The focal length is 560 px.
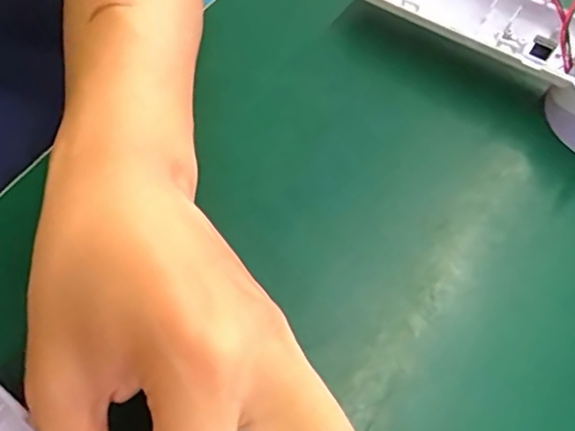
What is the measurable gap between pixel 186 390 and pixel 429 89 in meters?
0.219

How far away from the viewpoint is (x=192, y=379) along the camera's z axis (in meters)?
0.143

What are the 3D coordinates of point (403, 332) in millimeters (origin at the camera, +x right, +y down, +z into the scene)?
(48, 48, 231)

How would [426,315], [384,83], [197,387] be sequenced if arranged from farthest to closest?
[384,83] → [426,315] → [197,387]

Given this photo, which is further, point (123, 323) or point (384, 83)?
point (384, 83)

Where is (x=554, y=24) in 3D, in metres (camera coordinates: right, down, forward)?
(0.129, -0.093, 0.266)

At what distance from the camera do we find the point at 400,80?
304mm

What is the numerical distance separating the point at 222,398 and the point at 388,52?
0.224 metres

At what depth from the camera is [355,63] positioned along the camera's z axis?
30.8cm

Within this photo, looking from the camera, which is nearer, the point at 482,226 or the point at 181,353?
the point at 181,353

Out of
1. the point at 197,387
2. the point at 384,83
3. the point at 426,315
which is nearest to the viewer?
the point at 197,387

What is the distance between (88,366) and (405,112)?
0.212 meters

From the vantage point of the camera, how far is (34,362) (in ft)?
0.555

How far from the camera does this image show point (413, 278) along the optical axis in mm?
242

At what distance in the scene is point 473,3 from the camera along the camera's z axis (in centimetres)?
28.7

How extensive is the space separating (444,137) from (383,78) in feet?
0.153

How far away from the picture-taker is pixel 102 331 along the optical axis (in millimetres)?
156

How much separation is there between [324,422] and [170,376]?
0.148 ft

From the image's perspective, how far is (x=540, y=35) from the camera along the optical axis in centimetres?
27.2

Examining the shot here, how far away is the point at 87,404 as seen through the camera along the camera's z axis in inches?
6.49

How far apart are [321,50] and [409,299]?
157 millimetres

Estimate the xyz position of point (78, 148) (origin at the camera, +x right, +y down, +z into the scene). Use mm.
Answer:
(-73, -23, 193)
